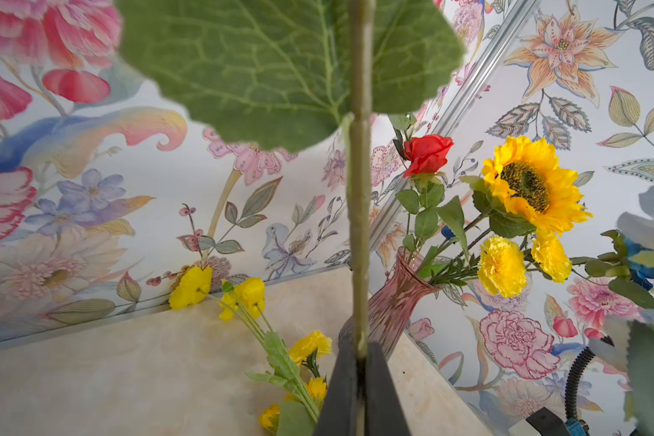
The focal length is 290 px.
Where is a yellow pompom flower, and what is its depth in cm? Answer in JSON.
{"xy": [501, 271], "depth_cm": 35.1}
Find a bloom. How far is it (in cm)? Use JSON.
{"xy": [518, 343], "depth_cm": 66.0}
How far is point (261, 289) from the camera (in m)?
0.460
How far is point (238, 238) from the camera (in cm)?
47.5
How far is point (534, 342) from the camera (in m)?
0.645
